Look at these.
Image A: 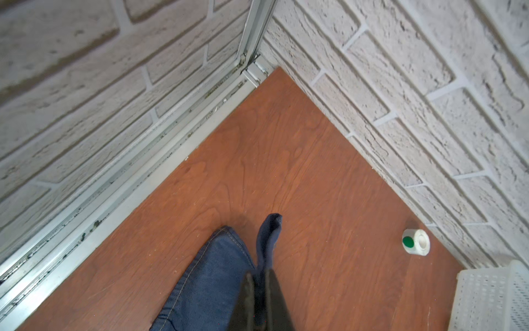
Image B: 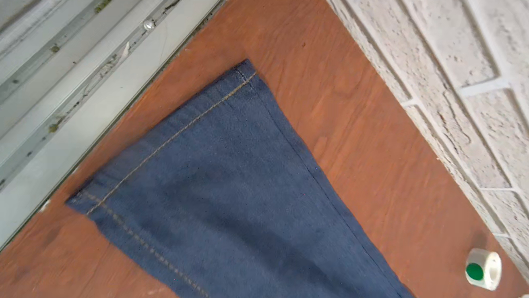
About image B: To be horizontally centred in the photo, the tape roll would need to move left.
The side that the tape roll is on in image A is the right.
